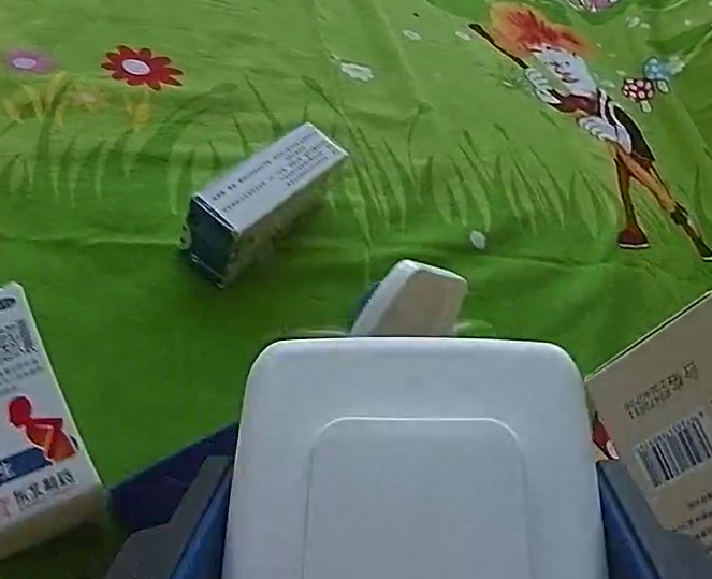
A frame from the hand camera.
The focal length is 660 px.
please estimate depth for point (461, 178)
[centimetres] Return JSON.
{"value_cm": 35.6}
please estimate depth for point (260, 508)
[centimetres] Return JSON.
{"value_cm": 10.0}
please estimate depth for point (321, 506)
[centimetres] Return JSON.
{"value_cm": 9.8}
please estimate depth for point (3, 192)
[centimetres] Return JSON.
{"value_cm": 23.9}
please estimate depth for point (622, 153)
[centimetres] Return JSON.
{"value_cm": 45.8}
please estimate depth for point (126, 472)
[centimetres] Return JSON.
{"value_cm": 20.7}
